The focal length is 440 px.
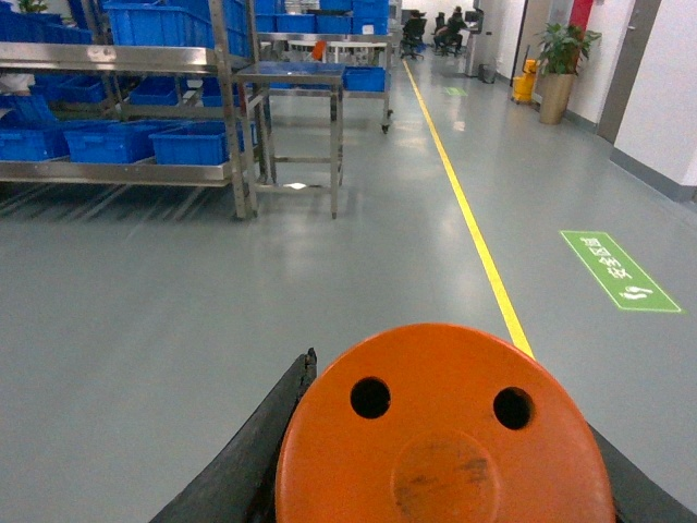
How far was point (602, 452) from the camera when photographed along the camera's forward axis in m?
0.066

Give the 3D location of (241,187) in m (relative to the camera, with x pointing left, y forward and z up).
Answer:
(0.645, 2.446, 0.465)

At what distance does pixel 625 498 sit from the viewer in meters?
0.063

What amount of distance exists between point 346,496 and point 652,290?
2.375 meters

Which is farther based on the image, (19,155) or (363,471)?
(19,155)

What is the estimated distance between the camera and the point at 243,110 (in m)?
2.282

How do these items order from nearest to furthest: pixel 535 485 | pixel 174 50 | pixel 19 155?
pixel 535 485, pixel 174 50, pixel 19 155

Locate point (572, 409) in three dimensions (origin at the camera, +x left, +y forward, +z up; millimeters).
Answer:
(-33, 68, -21)

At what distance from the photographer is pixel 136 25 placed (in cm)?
192.8

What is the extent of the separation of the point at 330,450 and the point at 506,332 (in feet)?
5.788

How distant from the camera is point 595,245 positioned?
2380 millimetres

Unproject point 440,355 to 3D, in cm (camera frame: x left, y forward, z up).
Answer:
(-1.3, 6.7, -1.3)

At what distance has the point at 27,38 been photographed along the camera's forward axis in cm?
218.7

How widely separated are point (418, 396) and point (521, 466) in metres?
0.017

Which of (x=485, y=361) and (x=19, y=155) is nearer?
(x=485, y=361)

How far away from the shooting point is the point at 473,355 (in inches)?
2.64

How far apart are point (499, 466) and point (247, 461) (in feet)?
0.122

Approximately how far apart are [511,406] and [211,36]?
2.609m

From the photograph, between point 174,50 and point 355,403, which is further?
point 174,50

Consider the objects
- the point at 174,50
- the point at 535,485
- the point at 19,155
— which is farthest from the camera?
the point at 19,155

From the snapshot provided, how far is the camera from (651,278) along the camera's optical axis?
2.103m

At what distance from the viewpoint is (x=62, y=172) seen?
2268 mm
